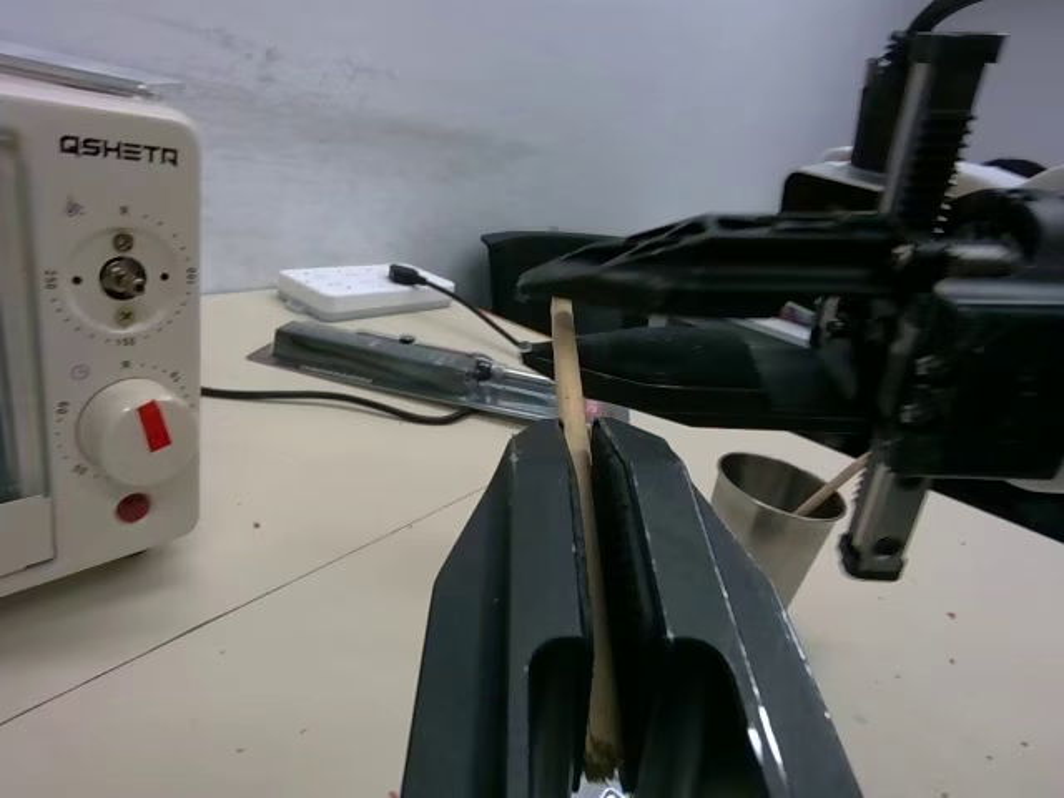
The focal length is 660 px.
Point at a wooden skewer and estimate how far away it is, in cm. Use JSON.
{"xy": [604, 715], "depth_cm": 6.8}
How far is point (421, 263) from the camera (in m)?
0.878
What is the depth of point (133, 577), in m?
0.283
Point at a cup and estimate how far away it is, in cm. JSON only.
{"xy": [748, 507], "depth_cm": 31.0}
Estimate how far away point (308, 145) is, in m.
0.703
